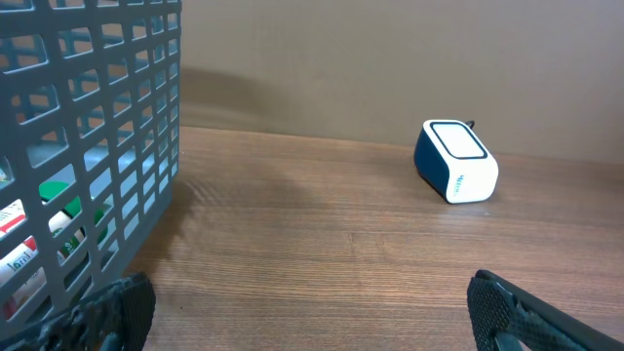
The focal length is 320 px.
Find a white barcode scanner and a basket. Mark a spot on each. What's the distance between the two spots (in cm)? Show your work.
White barcode scanner: at (453, 160), depth ~ 45.4 cm
Basket: at (107, 127), depth ~ 20.2 cm
Offset across the image ~ 33.5 cm
Depth offset = 45.4 - 20.2 = 25.2 cm
Distance = sqrt(offset across the image**2 + depth offset**2) = sqrt(33.5**2 + 25.2**2) = 41.9 cm
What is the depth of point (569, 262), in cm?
38.4
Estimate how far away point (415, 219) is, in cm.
42.6
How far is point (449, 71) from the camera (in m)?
0.568
